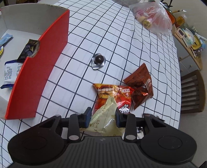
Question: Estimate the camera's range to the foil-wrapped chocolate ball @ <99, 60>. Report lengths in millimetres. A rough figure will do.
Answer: ~236 millimeters

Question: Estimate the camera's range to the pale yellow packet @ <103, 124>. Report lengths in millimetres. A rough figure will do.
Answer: ~118 millimeters

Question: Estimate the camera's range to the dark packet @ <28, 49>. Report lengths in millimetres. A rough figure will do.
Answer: ~160 millimeters

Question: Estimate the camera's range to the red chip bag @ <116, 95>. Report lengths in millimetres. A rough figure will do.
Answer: ~202 millimeters

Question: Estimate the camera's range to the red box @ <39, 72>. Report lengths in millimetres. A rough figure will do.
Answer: ~136 millimeters

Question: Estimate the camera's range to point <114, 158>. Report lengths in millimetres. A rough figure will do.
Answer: ~42 millimeters

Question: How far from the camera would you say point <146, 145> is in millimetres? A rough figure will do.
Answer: ~49 millimeters

